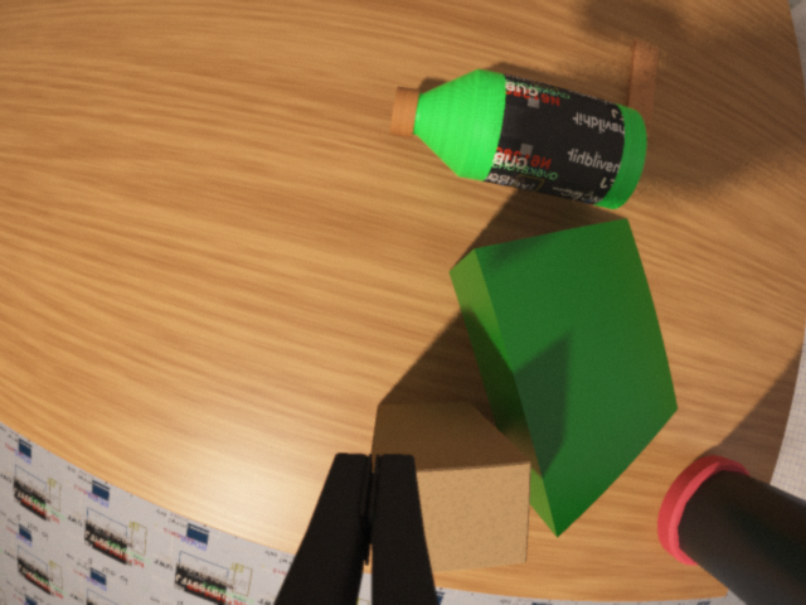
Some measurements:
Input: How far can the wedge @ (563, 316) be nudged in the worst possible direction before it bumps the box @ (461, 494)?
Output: 13 mm
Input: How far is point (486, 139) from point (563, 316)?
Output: 102 mm
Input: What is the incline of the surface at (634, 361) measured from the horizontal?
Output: 32°
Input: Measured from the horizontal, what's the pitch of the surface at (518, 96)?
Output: 10°
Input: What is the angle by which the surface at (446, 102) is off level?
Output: 36°
